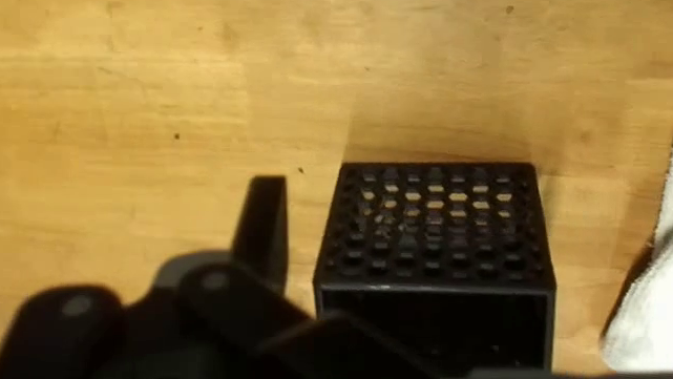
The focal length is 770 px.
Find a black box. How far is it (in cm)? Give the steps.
Position in the image: (434, 265)
Edges: (315, 270), (551, 269)
Span in pixels = √((551 − 315)² + (270 − 269)²) = 236 px
Physical span ≈ 13.5 cm
Distance = focal length × physical span / span in pixels = 770 × 13.5 / 236 = 44.0 cm
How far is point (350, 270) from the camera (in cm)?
44.3
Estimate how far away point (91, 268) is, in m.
0.627
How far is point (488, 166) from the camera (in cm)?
53.9
